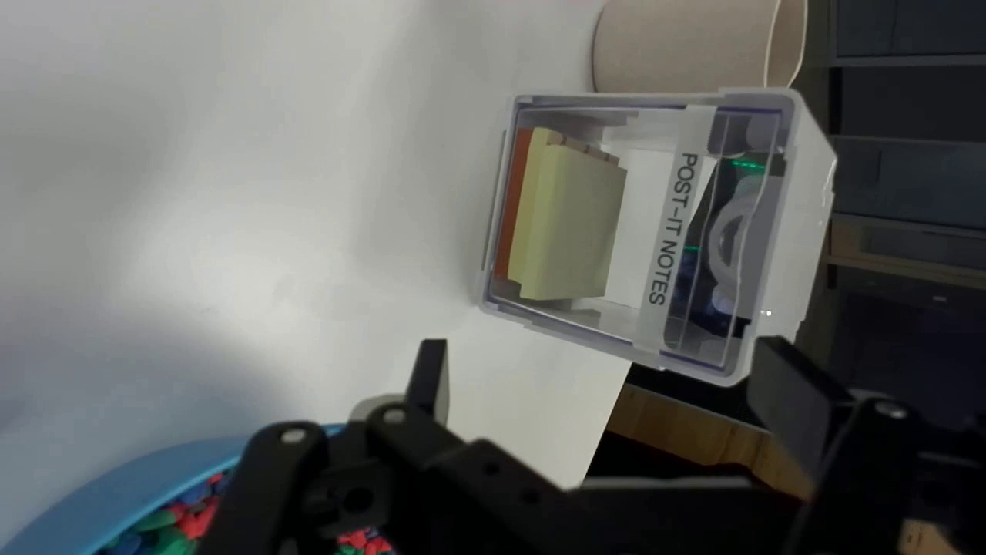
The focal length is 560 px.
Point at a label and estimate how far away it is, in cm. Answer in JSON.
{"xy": [699, 114], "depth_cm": 22.9}
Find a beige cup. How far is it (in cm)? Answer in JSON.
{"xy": [672, 45], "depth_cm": 31.0}
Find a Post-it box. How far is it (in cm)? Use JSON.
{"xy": [621, 270], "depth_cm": 42.6}
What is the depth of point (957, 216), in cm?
441.4
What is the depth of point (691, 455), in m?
1.726
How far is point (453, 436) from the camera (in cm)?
10.9
